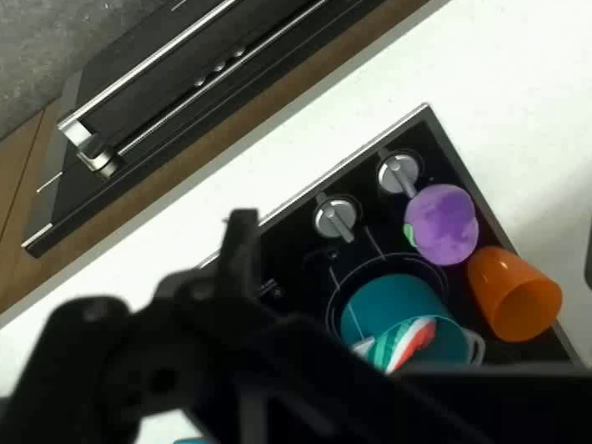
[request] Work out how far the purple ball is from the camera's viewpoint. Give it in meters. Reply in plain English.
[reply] I'd say 0.552 meters.
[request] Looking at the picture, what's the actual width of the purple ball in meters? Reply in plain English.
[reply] I'd say 0.062 meters.
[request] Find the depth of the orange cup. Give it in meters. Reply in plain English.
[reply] Estimated at 0.617 meters.
